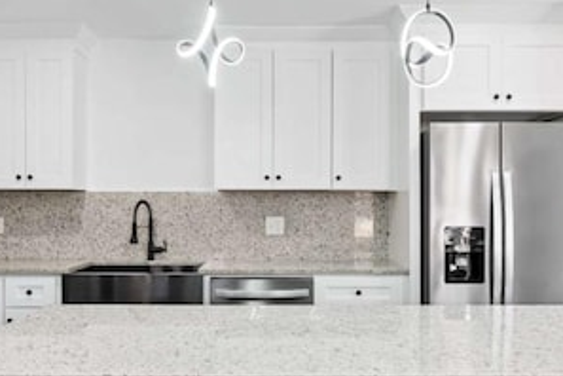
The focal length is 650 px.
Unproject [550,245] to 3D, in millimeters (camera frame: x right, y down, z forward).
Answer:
(1453, 316, 3587)

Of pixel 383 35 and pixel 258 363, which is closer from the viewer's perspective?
pixel 258 363

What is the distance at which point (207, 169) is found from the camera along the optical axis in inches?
178

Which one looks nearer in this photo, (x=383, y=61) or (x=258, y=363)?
(x=258, y=363)

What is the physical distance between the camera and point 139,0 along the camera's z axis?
144 inches

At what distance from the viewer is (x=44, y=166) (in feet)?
13.4

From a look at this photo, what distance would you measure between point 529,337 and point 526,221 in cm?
185

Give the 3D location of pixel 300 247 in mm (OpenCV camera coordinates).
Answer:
(125, 414, 4483)

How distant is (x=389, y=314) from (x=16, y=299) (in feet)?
8.30

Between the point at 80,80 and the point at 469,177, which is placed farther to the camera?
the point at 80,80

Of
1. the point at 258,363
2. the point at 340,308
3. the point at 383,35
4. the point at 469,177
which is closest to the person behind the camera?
the point at 258,363

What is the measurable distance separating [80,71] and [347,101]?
1.78 m

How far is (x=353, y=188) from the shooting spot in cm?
419

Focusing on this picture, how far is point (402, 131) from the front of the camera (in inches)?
155

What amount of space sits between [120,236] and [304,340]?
9.69 feet

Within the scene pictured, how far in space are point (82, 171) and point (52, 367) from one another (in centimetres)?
298

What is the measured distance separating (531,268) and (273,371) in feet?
8.28

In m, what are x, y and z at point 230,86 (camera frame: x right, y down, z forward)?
(-0.34, -0.65, 4.19)

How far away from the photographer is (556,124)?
143 inches

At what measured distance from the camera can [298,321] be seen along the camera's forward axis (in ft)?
6.75

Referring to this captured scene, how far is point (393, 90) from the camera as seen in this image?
4.16 meters

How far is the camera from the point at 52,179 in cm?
410

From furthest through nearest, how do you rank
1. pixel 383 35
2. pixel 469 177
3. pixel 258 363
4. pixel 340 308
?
pixel 383 35 > pixel 469 177 > pixel 340 308 > pixel 258 363
